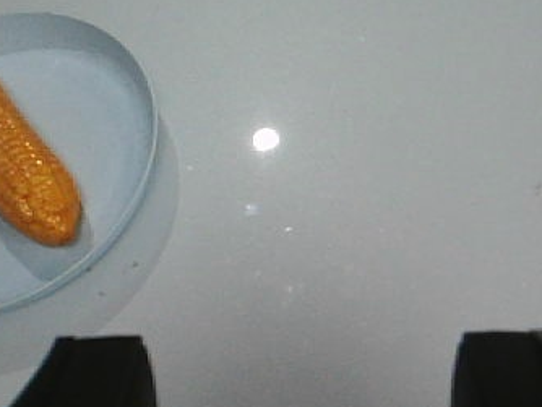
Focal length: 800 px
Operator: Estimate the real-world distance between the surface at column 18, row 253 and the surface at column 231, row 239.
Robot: The distance is about 109 millimeters.
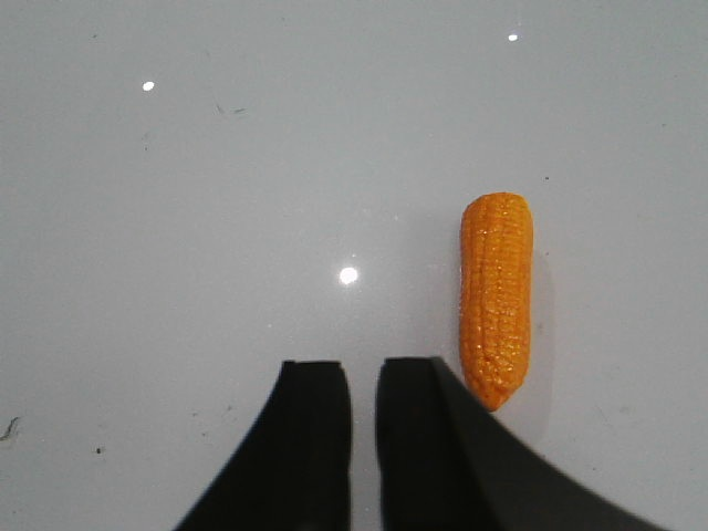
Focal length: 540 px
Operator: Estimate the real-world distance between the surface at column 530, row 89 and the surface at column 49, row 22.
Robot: The distance is about 576 millimeters.
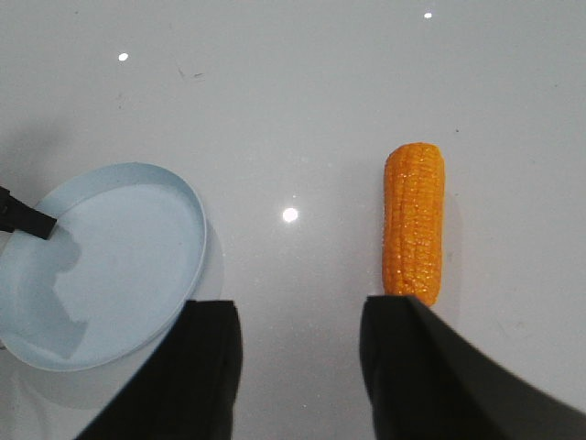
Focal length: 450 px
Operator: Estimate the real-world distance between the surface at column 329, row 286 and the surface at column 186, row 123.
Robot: The distance is about 233 millimeters.
